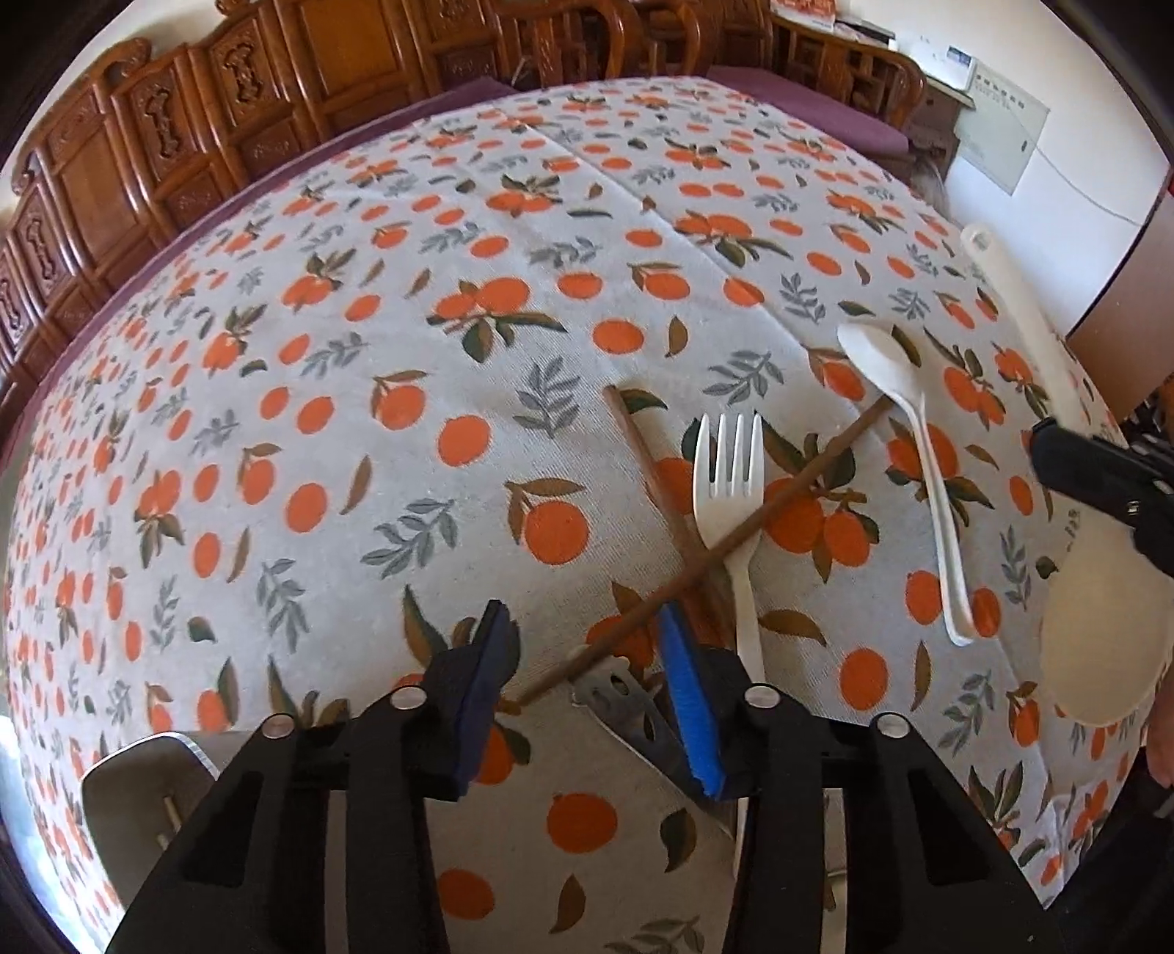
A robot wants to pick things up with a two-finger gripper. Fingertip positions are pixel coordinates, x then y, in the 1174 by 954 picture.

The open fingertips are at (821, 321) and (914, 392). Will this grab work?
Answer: No

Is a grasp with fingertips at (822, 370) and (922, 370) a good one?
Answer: Yes

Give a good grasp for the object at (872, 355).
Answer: [[883, 442], [936, 441]]

